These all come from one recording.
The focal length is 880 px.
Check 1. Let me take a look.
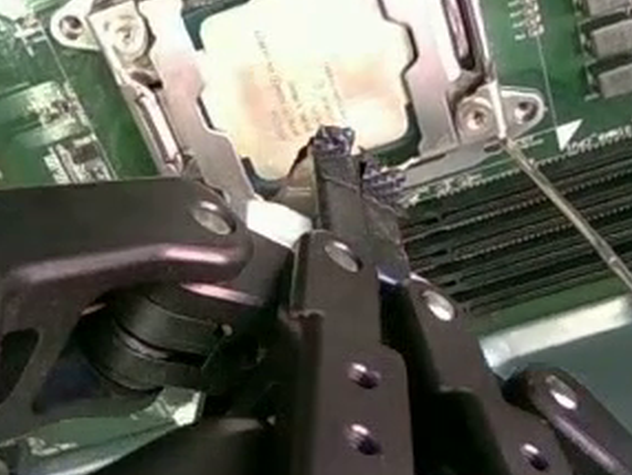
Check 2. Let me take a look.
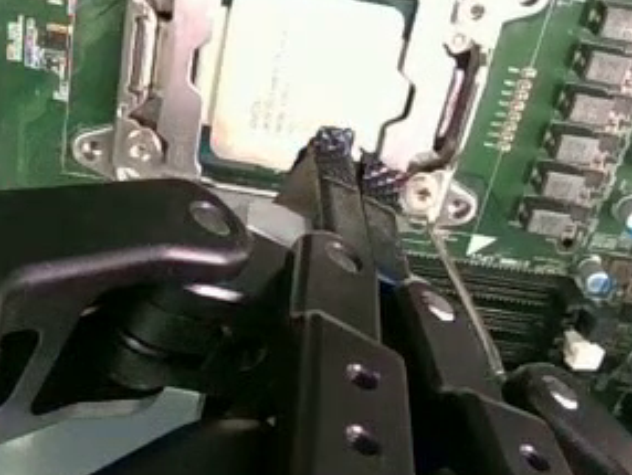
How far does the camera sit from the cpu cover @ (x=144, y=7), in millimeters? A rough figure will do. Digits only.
192
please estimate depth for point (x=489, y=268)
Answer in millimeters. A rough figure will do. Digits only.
238
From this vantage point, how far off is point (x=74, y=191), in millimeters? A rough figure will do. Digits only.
101
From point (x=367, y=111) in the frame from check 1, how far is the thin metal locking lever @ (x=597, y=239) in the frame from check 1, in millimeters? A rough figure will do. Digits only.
72
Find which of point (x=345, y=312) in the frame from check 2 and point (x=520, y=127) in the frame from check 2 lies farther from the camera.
point (x=520, y=127) in the frame from check 2
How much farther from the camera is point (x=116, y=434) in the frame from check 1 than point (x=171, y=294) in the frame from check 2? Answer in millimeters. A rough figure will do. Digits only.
158
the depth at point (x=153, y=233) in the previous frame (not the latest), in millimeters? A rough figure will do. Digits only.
104
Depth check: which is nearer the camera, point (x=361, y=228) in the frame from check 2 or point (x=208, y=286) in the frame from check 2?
point (x=208, y=286) in the frame from check 2
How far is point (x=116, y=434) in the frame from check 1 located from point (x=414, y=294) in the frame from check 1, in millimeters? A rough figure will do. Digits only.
165
